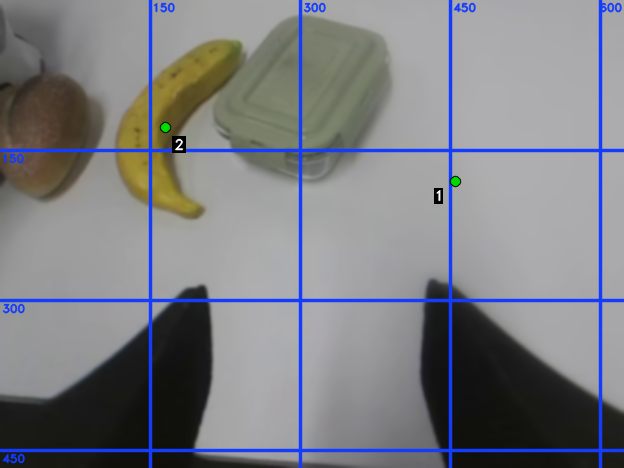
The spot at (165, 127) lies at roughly 44 centimetres from the camera.
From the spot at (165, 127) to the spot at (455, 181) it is 24 centimetres.
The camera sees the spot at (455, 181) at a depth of 41 centimetres.
